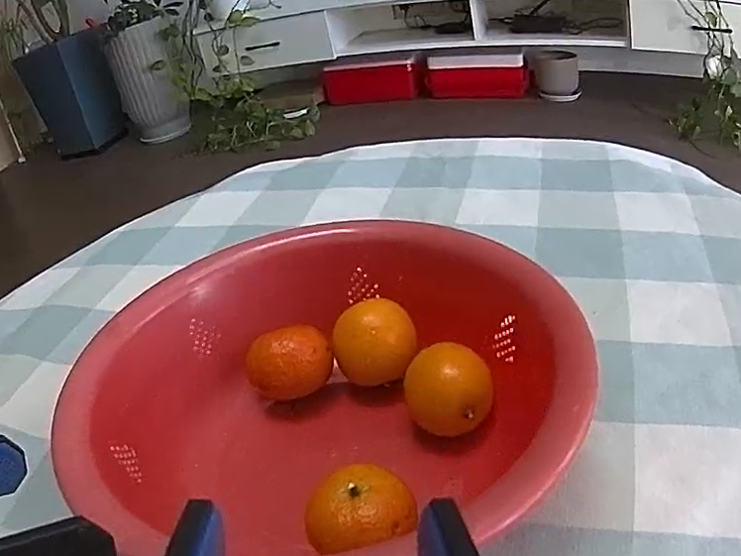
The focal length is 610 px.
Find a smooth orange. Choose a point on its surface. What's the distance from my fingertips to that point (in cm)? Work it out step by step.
Where the fingertips would meet: at (322, 530), depth: about 12.9 cm
Smooth orange: at (357, 507), depth: about 19.0 cm
Forward = object depth - fingertip depth = 19.0 - 12.9 = 6.1 cm
Right of the fingertips: about 1.1 cm
Down from the fingertips: about 1.0 cm
Total distance = sqrt(forward^2 + right^2 + down^2) = sqrt(6.1^2 + 1.1^2 + 1.0^2) = 6.3 cm
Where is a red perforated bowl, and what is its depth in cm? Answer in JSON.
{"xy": [158, 423], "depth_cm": 25.3}
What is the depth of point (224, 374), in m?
0.286
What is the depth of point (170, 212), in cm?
47.8
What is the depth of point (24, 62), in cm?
216.0
